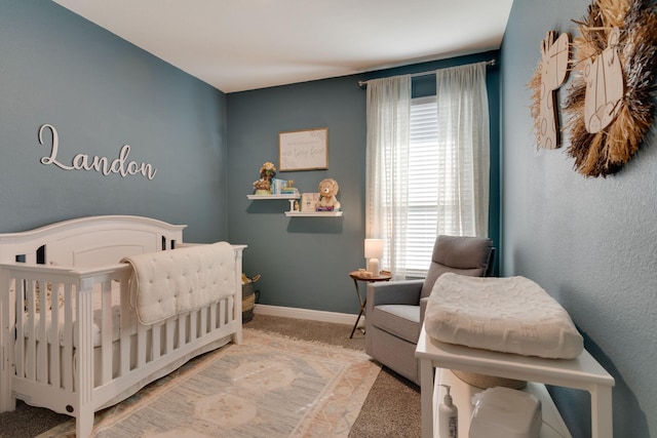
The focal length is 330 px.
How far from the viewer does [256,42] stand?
2.72 m

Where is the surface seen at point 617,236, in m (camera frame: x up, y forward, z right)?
(-0.04, 0.84, 0.73)

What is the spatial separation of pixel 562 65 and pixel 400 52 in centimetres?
195

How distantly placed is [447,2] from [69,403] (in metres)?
3.22

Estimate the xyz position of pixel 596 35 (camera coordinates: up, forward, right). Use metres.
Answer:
(0.50, 0.90, 0.73)

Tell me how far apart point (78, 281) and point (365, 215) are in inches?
90.6

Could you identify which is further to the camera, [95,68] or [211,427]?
[95,68]

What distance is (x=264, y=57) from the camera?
9.83ft

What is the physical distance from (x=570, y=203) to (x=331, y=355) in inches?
79.6

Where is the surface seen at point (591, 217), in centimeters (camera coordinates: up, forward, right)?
(0, 100, 79)

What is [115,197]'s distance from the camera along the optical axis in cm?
261

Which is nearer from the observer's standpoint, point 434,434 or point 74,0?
point 434,434

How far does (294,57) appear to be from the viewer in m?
3.00

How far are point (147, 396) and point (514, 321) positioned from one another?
211cm

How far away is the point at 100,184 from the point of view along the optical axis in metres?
2.49

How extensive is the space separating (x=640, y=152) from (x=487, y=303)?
1.85 ft

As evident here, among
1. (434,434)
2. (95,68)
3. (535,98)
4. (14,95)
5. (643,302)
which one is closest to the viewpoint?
(643,302)

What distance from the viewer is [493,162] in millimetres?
2896

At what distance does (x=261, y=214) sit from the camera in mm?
3748

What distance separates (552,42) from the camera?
129 cm

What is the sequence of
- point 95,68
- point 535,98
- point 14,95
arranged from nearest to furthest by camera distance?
point 535,98 → point 14,95 → point 95,68

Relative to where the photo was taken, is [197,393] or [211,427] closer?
[211,427]

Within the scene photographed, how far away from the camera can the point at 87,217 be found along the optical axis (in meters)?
2.29
